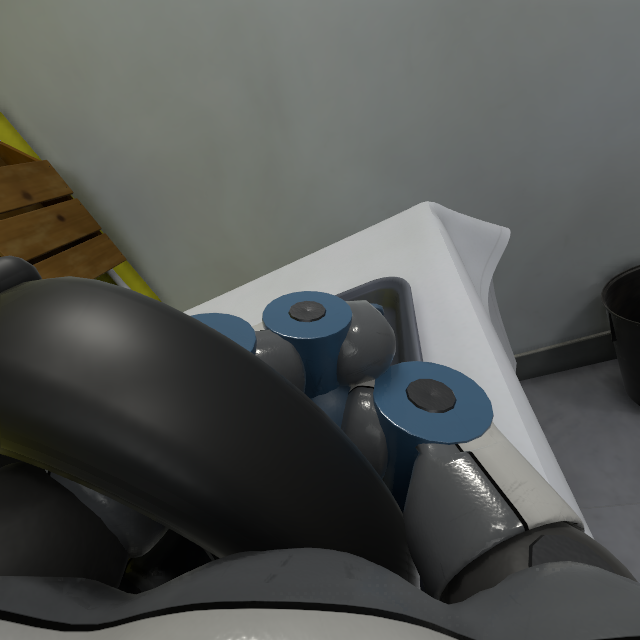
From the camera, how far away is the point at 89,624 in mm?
33

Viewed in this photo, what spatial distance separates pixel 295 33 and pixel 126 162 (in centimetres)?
52.2

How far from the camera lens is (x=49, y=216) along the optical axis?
0.761 meters

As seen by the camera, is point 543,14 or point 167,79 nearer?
point 543,14

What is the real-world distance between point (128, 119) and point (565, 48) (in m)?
0.943

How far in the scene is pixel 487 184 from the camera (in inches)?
30.28

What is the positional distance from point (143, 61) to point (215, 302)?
1.993ft

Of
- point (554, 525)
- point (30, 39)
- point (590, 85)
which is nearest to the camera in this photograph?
point (554, 525)

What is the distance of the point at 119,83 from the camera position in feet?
2.522

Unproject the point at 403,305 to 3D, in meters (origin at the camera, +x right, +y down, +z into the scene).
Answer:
(0.060, -0.010, 0.241)

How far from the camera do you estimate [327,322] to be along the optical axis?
0.245ft

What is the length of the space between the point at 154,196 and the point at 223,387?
1.027 meters

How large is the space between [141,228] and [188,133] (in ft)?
1.040

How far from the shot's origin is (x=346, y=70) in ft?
2.270

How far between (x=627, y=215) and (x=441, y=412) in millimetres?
1000

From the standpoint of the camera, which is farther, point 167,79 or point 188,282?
point 188,282

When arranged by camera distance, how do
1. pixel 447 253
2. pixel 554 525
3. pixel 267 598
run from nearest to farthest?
1. pixel 267 598
2. pixel 554 525
3. pixel 447 253

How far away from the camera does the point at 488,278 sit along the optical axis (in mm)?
441

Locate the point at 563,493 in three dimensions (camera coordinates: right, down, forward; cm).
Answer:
(9.1, 6.5, 12.4)

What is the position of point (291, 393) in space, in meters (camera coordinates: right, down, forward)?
(-0.004, 0.011, 0.052)

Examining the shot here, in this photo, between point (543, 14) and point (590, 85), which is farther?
point (590, 85)

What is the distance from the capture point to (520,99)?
675 millimetres

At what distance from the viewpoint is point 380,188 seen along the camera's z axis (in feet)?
2.654
